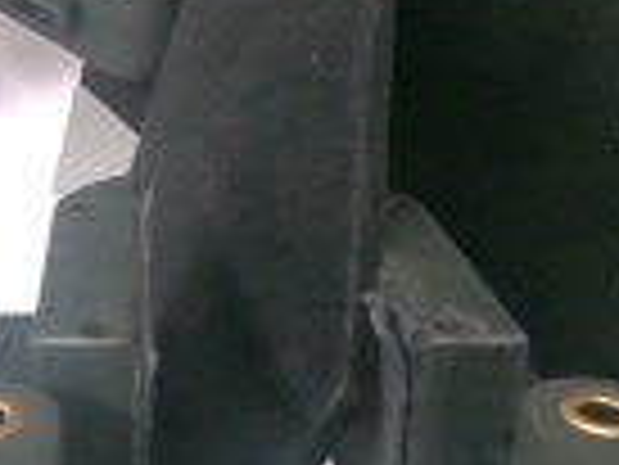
Where along the depth axis is pixel 97,160, counting from the camera?
Answer:
About 230 millimeters
Which one is less deep in the scene, pixel 228,417 or pixel 558,97?
Answer:
Pixel 228,417
Find the distance between pixel 29,128 and the camera.
Answer:
About 249 millimeters
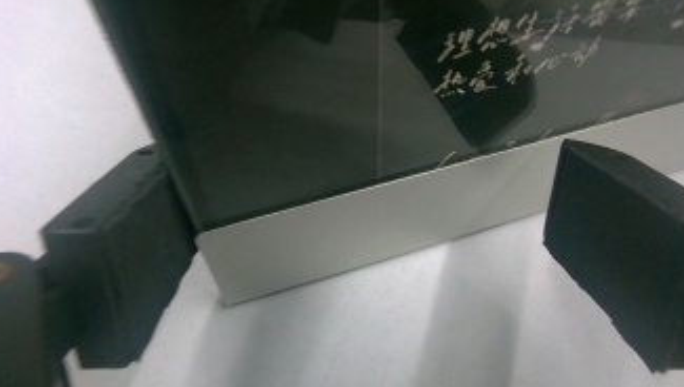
Where along the depth axis is pixel 57,198, counting from the camera?
Answer:
About 123 millimeters
Which one is less deep in the scene, pixel 407,350 or pixel 133,181?
Answer:
Pixel 133,181
Find the distance between pixel 571,123 and the camera.
Answer:
About 92 millimeters
